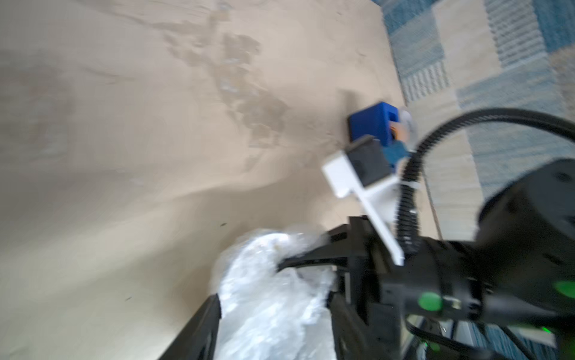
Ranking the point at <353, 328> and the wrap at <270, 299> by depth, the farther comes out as the wrap at <270, 299>.
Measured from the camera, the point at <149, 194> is 176 millimetres away.
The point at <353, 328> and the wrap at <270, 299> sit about 93 millimetres from each other.
